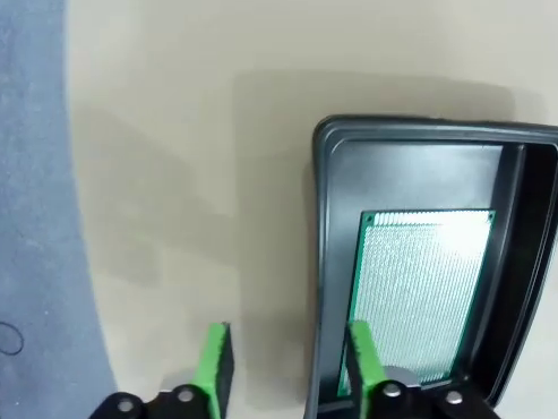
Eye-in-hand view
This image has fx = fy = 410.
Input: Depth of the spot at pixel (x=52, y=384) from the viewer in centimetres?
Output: ~123.4 cm
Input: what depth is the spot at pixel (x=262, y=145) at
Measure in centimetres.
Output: ~17.2 cm
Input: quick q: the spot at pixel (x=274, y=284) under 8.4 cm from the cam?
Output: no
